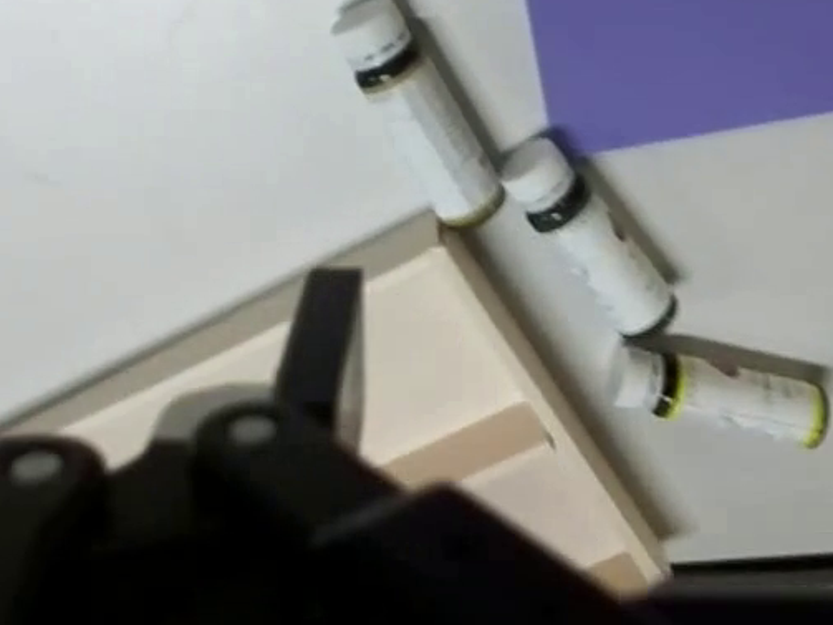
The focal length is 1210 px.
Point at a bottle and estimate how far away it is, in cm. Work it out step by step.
Location: (568, 214)
Opposite edges: (515, 151), (660, 326)
Apparent size = sqrt((660 - 515)^2 + (326 - 151)^2) = 227 px
True size ≈ 8.0 cm
Depth = focal length * true size / apparent size = 1210 * 8.0 / 227 = 42.6 cm
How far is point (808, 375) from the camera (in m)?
0.46
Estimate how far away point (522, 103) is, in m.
0.41
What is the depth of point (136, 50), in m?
0.39
